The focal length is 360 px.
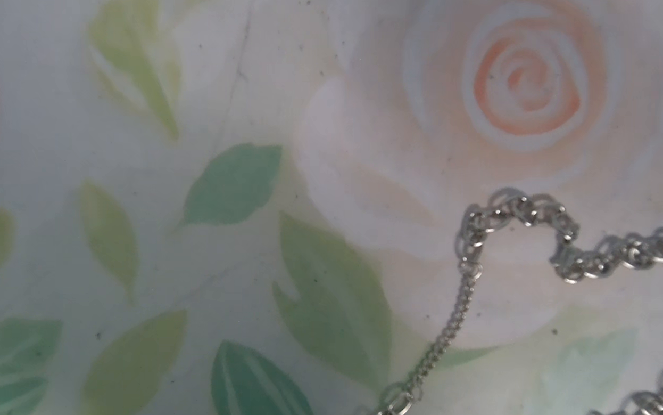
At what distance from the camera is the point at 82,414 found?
81mm

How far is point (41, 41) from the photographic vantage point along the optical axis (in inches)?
3.32

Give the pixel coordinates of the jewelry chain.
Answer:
(584, 261)

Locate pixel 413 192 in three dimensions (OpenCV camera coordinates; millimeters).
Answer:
(20, -3, 90)

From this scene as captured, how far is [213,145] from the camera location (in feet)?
0.283

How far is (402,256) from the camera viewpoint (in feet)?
0.292

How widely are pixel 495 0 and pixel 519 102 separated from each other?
0.072ft

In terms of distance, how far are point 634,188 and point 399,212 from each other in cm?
5.8

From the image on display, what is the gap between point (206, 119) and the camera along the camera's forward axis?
87 mm

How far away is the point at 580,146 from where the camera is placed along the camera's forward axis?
0.093 metres

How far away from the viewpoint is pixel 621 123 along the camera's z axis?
0.308ft

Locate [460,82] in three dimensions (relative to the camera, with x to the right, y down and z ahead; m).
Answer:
(0.030, -0.026, 0.091)

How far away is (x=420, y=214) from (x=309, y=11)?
0.051 m

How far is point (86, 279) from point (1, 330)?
0.081ft

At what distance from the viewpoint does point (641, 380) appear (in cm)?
9.1
